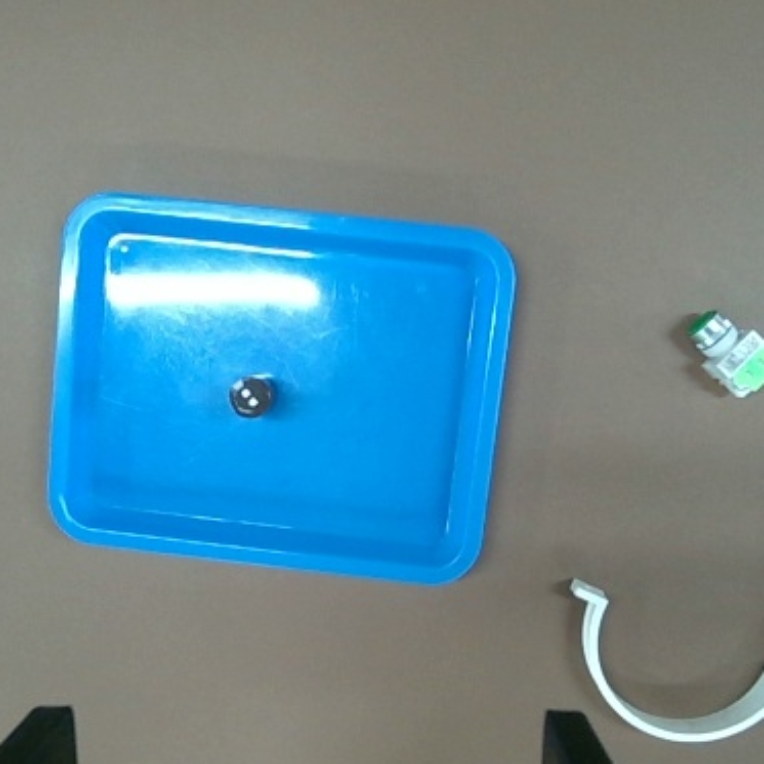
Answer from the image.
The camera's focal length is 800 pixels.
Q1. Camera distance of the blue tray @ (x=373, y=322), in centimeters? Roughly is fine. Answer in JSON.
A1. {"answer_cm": 61}

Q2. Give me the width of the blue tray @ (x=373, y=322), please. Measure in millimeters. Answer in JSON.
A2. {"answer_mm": 332}

